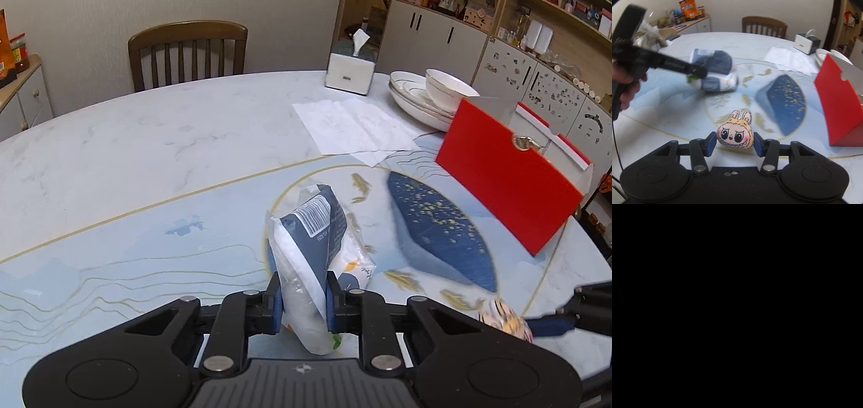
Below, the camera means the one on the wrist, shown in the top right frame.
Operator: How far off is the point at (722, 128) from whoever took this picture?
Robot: Somewhere near 5.5 inches.
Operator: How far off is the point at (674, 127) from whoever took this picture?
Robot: Somewhere near 8.4 inches.
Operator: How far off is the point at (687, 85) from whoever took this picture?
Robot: Somewhere near 11.4 inches.
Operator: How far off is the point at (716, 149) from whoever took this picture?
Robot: Somewhere near 7.4 inches.
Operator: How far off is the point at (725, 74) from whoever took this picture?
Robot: Somewhere near 10.0 inches.
